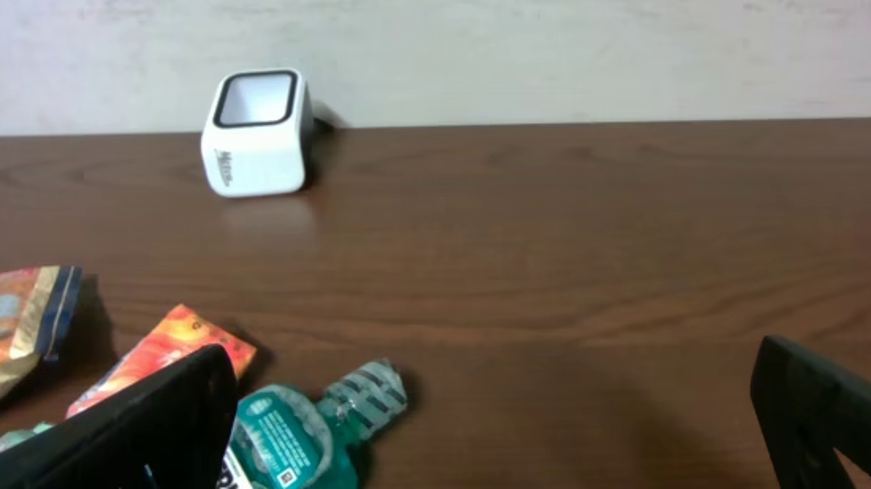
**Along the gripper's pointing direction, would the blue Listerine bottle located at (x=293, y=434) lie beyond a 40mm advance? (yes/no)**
Yes.

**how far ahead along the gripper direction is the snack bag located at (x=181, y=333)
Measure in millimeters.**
146mm.

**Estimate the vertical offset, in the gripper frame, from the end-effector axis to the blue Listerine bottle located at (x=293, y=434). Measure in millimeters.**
Down 114mm.

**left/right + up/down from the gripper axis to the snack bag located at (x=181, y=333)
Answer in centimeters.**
Left 16.4cm and down 10.6cm.

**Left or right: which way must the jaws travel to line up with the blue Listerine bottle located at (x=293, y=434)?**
Left.

